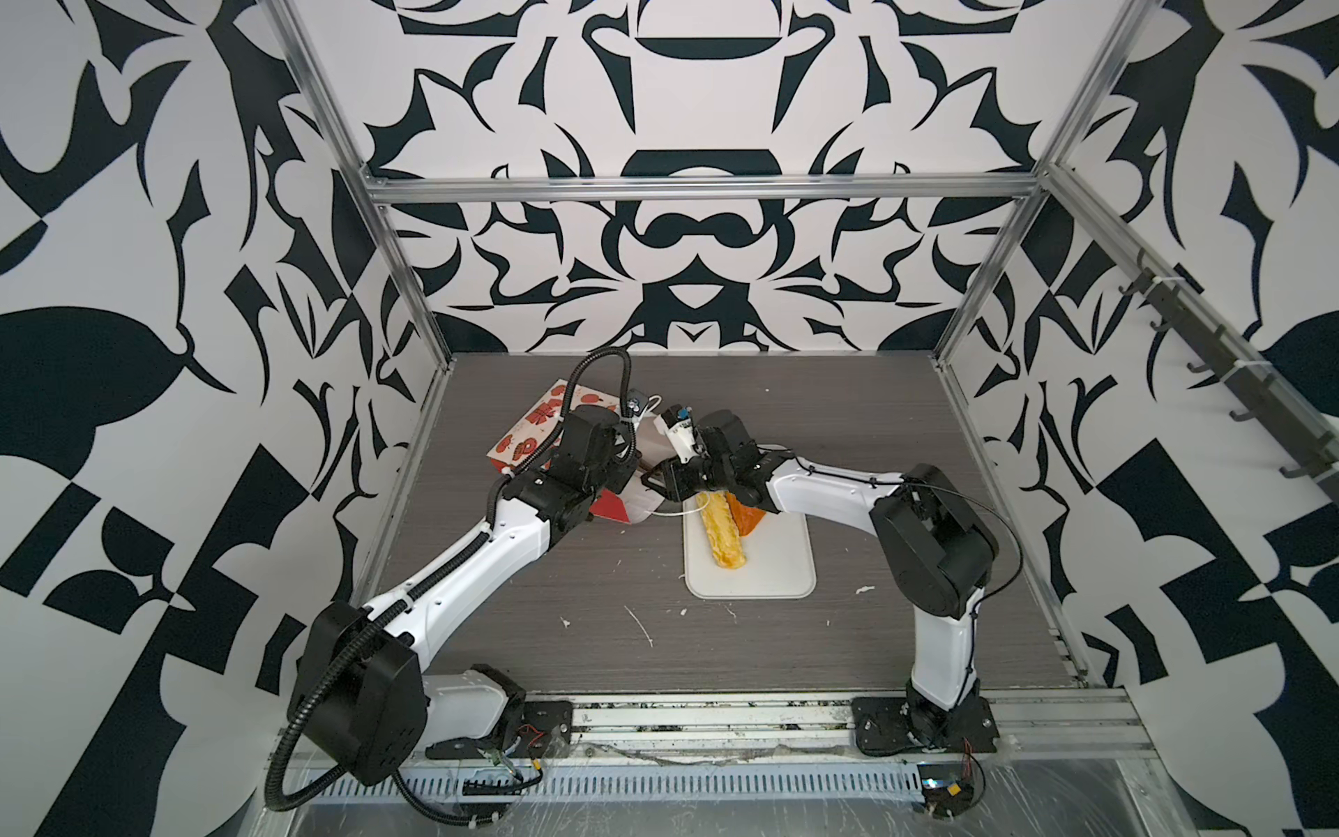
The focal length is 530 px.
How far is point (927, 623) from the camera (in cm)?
57.8
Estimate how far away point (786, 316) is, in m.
1.202
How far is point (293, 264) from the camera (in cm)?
78.8
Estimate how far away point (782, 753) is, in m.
0.735
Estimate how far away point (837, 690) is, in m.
0.787
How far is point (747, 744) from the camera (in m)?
0.742
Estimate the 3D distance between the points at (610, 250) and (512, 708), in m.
0.817
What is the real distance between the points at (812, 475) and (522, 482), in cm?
34.2
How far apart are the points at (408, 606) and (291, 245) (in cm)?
64.1
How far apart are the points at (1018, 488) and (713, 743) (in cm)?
74.2
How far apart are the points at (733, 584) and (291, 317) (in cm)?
80.3
